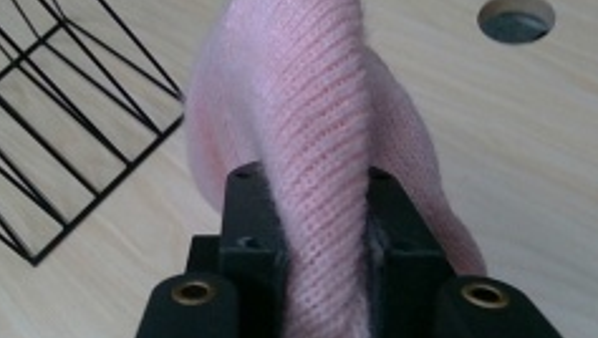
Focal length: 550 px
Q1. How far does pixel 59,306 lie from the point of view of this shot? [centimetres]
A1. 34.8

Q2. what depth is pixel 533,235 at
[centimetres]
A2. 31.9

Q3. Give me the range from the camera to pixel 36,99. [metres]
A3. 0.451

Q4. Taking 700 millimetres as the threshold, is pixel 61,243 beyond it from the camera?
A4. no

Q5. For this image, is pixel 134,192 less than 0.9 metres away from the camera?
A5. yes

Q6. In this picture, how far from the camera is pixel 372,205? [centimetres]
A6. 9.2

